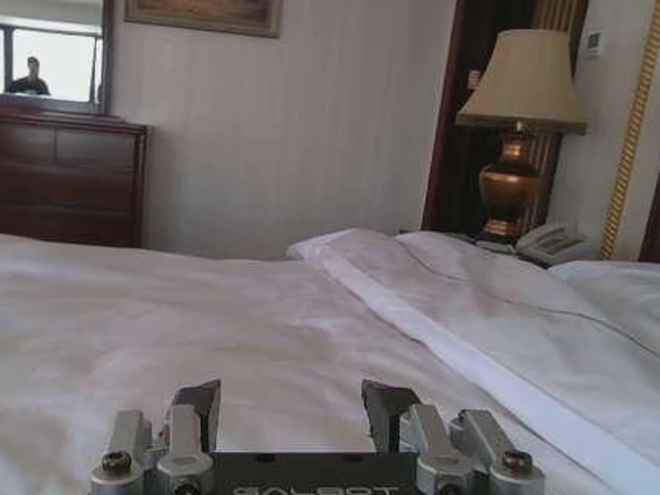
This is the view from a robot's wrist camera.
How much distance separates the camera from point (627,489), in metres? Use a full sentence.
Along the camera's viewing axis, point (627,489) is 0.56 metres out.
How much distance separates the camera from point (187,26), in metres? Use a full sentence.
Along the camera's viewing axis, point (187,26) is 3.06 metres out.
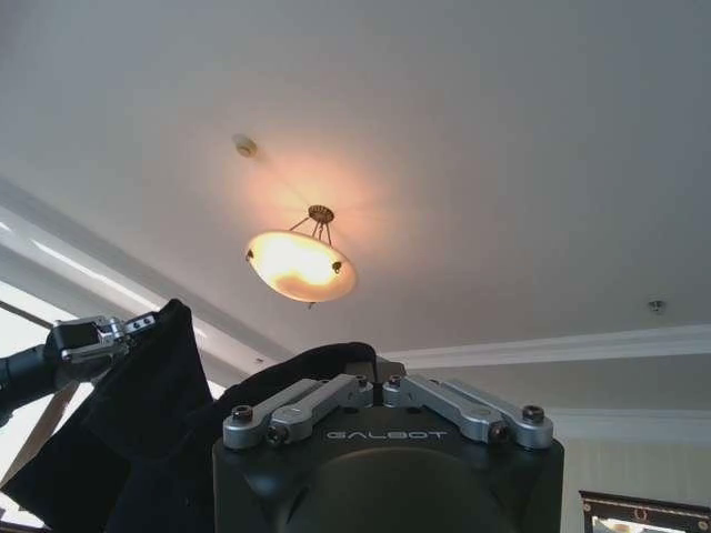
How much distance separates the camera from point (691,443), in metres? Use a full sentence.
Along the camera's viewing axis, point (691,443) is 2.93 metres out.
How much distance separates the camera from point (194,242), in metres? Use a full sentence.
Along the camera's viewing axis, point (194,242) is 2.93 metres out.
